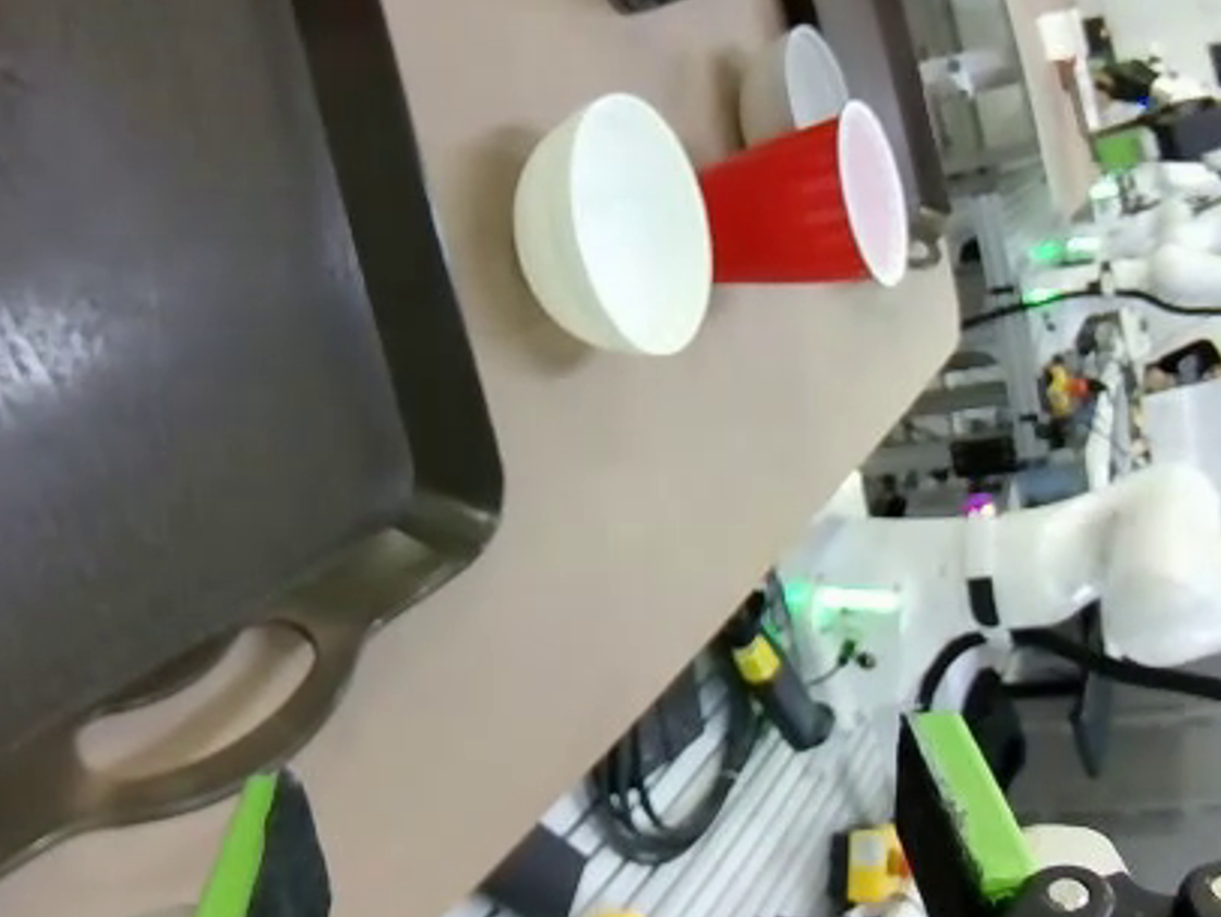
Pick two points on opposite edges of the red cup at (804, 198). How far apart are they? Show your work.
Real size ~ 7.3 cm
Opposite edges: (794, 134), (817, 279)
Apparent size = sqrt((817 - 794)**2 + (279 - 134)**2) = 147 px
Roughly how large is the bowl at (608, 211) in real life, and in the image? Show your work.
Real size ~ 10.5 cm
Opposite edges: (613, 94), (613, 350)
Apparent size = 350 - 94 = 256 px
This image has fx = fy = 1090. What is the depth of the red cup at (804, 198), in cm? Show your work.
Depth = focal length * real size / apparent size = 1090 * 7.3 / 147 = 54.1 cm
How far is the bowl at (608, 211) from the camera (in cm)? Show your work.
Depth = focal length * real size / apparent size = 1090 * 10.5 / 256 = 44.7 cm
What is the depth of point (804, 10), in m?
0.722
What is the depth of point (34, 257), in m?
0.282
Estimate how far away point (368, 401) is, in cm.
38.7
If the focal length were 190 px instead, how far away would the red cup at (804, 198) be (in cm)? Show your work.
Depth = focal length * real size / apparent size = 190 * 7.3 / 147 = 9.4 cm
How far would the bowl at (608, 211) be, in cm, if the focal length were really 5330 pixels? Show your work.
Depth = focal length * real size / apparent size = 5330 * 10.5 / 256 = 218.6 cm
